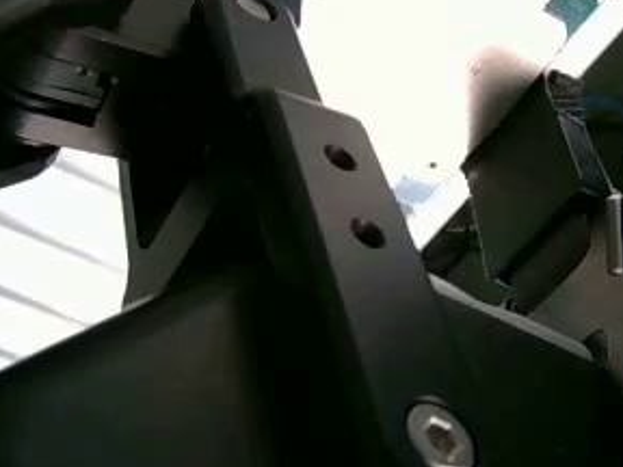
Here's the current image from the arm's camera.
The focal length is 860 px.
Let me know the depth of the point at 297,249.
3.2 inches
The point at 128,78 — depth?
4.5 inches
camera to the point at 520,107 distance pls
6.2 inches
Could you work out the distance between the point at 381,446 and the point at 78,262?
12.1 inches
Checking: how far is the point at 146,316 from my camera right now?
3.0 inches
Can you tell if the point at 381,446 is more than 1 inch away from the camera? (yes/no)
yes
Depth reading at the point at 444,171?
6.6 inches
